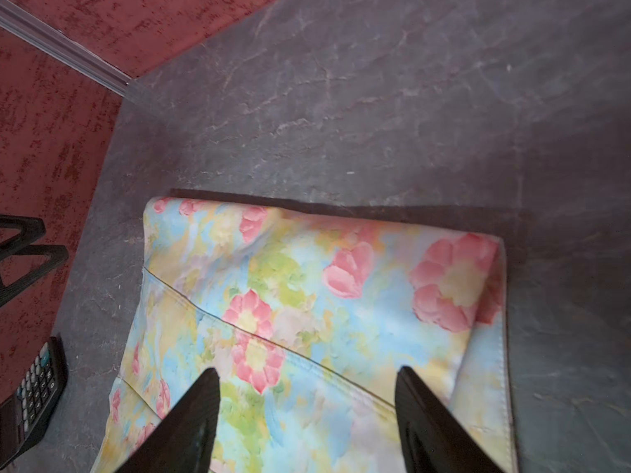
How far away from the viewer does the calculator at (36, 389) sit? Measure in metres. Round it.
It's 0.44 metres away.
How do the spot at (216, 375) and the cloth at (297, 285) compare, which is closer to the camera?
The spot at (216, 375) is in front.
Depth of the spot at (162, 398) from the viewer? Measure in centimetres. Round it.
Somewhere near 27 centimetres.
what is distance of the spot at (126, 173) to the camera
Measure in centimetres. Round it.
Maybe 47 centimetres.
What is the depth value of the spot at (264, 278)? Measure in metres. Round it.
0.20 metres.
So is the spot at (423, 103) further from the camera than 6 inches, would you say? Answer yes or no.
Yes.
